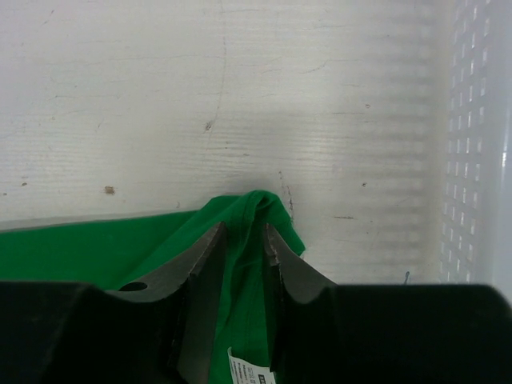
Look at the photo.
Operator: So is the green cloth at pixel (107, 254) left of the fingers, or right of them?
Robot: left
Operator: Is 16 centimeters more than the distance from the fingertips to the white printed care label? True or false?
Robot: true
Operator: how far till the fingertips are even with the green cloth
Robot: roughly 1.2 centimeters
